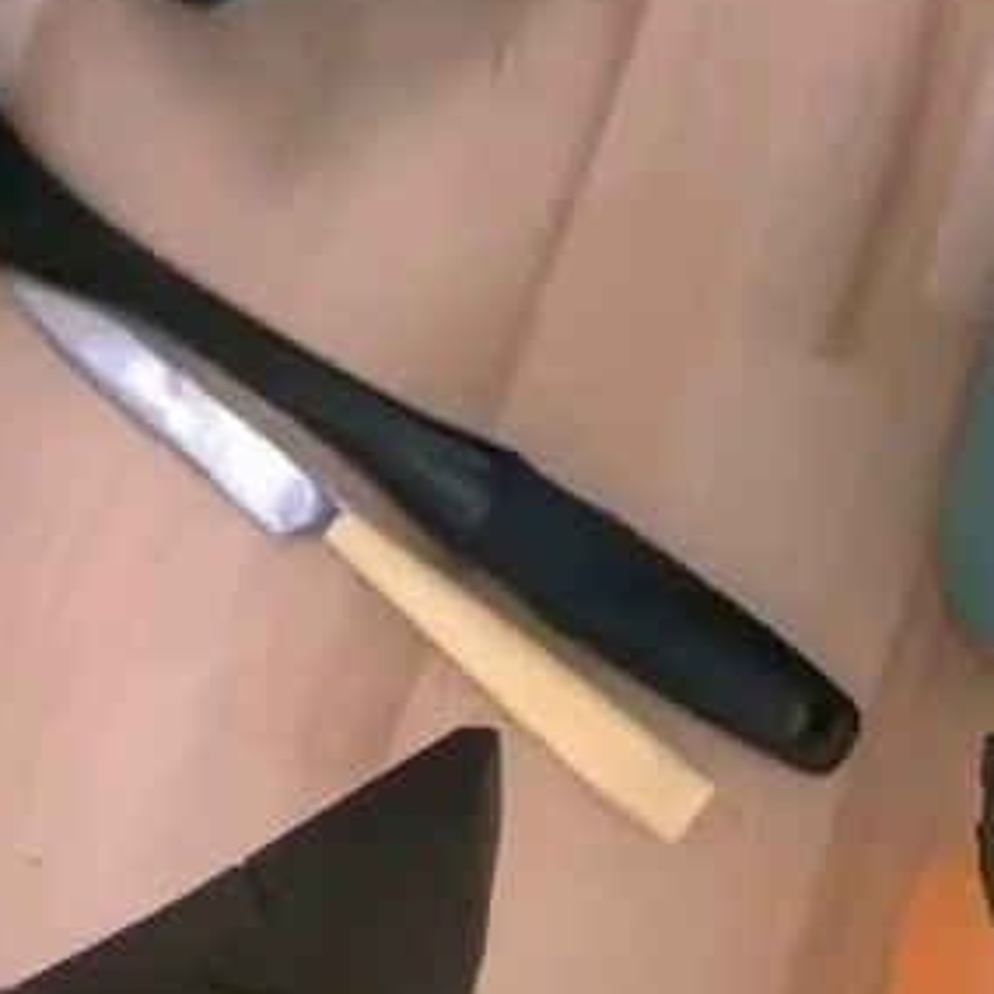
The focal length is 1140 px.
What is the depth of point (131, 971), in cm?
6.0
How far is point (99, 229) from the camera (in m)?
0.264
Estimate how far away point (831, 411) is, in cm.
29.5
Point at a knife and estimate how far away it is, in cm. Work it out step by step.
Pixel: (155, 383)
Opposite edges: (34, 282), (688, 821)
Apparent size = sqrt((688 - 34)^2 + (821 - 282)^2) = 847 px
Actual size ≈ 20.3 cm
Depth = focal length * actual size / apparent size = 1140 * 20.3 / 847 = 27.3 cm
